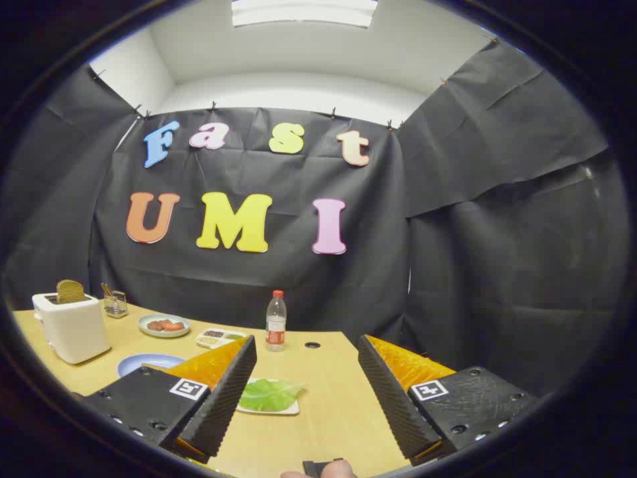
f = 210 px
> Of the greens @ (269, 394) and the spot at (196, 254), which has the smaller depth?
That would be the greens @ (269, 394).
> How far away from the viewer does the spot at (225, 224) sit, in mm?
I'd estimate 984 mm.
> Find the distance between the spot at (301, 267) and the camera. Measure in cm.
Around 101.8 cm.
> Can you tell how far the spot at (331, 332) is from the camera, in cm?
It's about 76.2 cm away.
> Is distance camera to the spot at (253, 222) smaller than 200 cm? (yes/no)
Yes
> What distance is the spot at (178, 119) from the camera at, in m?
I'd say 0.966 m.
